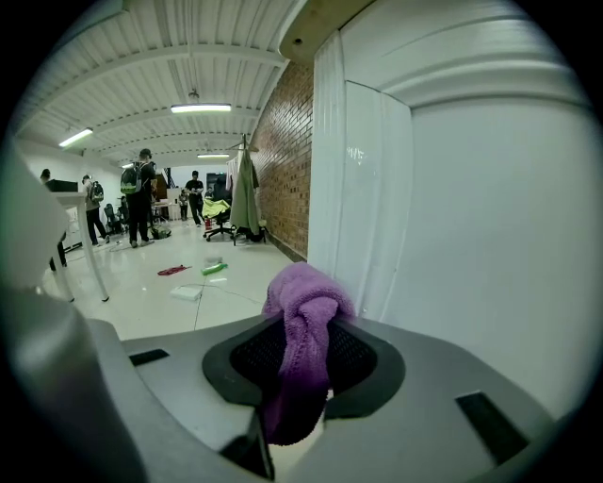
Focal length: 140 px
The camera sees the spot at pixel (259,281) at a depth of 101 cm.
The spot at pixel (270,155) sits 176 cm from the camera.
Comparing the spot at pixel (234,252) with the spot at pixel (306,303), the object at greater depth is the spot at pixel (234,252).
The camera's distance to the spot at pixel (298,192) comes out to 121 cm.
The range from the camera to the spot at pixel (188,137) is 290 cm.
The spot at pixel (230,208) has a depth from the camera of 217 cm.
